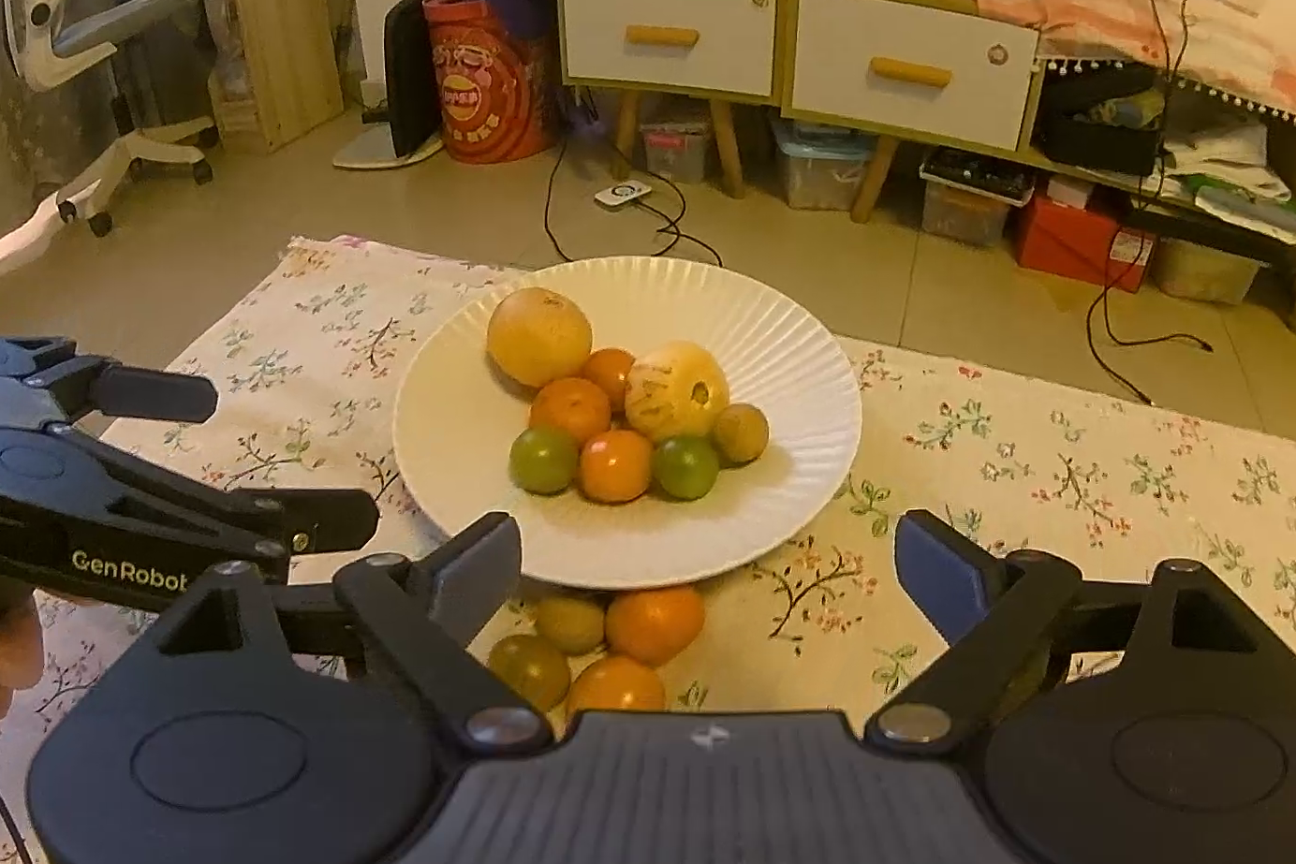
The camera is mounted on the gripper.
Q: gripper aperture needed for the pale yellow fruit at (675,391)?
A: 4.8 centimeters
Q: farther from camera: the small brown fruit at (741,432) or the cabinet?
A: The cabinet
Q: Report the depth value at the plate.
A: 30.1 centimeters
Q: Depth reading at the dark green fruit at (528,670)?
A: 22.8 centimeters
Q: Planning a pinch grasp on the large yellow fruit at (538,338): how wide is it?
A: 5.2 centimeters
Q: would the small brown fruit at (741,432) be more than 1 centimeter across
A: Yes
